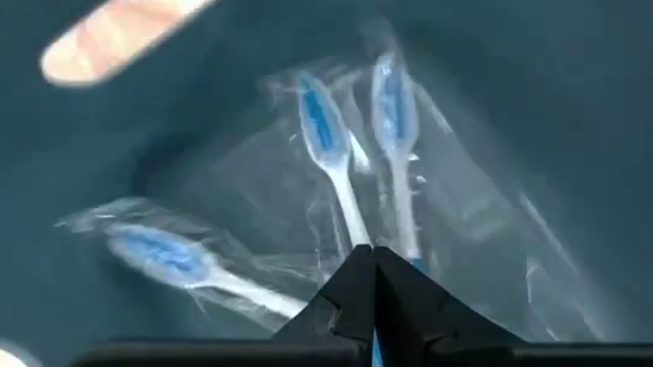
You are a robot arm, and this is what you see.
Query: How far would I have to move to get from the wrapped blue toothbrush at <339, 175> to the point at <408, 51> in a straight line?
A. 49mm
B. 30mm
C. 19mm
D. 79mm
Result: A
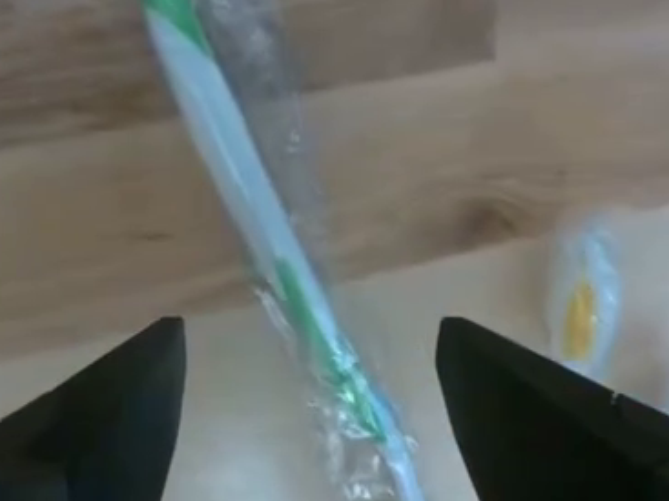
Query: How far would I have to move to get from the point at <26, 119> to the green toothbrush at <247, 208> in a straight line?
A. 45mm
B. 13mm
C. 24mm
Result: A
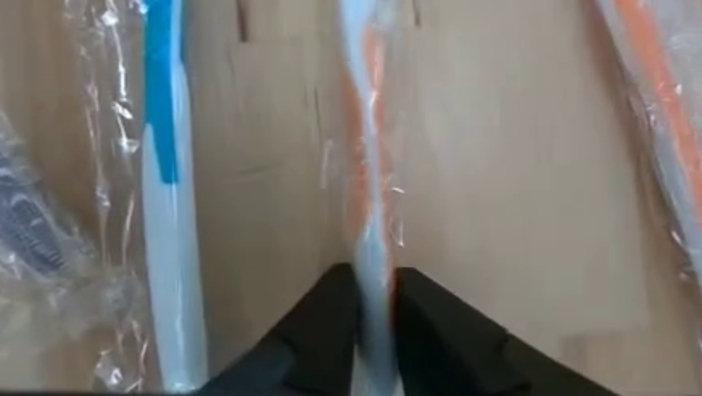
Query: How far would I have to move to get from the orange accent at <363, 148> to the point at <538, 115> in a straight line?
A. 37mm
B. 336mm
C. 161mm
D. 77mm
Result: A
